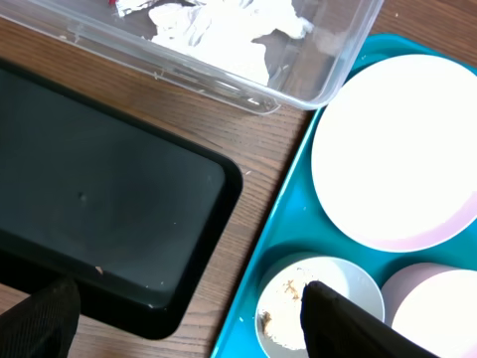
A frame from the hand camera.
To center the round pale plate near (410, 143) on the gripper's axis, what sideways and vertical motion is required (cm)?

right 21.8; down 3.6

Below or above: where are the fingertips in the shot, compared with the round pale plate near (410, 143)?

below

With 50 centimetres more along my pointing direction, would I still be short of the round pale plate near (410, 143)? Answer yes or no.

no

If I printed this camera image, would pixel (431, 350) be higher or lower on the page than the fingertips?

lower

